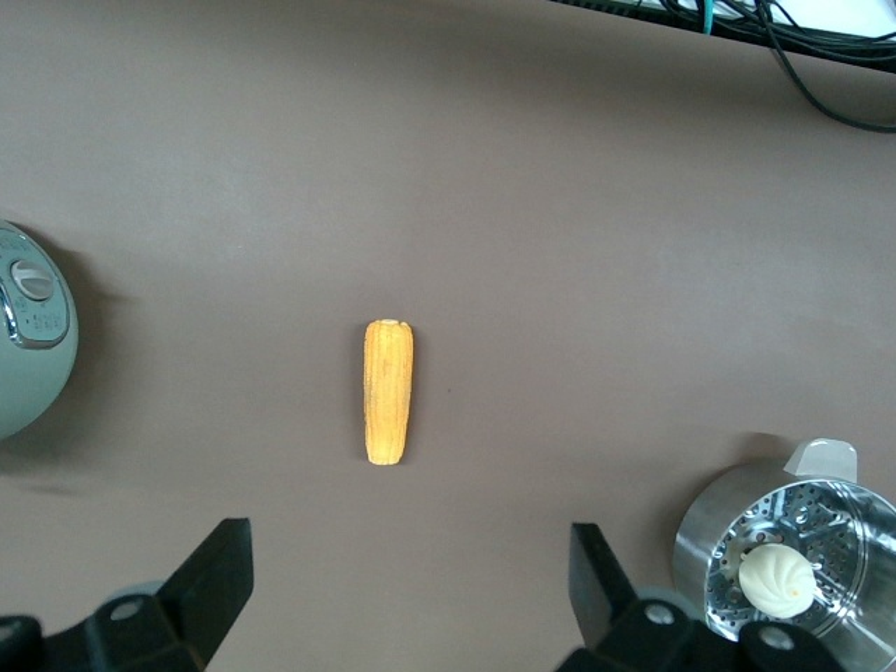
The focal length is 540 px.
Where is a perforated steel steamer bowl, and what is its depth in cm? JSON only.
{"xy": [804, 504], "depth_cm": 63.2}
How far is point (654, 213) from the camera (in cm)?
60.6
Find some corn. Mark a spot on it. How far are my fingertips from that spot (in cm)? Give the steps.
Where the fingertips would meet: pixel (415, 535), depth ≈ 16.4 cm
Corn: pixel (387, 339), depth ≈ 56.0 cm
Ahead = object depth - fingertip depth = 56.0 - 16.4 = 39.6 cm
Right of the fingertips ≈ -5.6 cm
Down from the fingertips ≈ -5.8 cm
Total distance = √(ahead² + right² + down²) = √(39.6² + (-5.6)² + (-5.8)²) = 40.4 cm
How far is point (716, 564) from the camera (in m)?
0.633
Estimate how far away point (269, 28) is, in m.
0.576
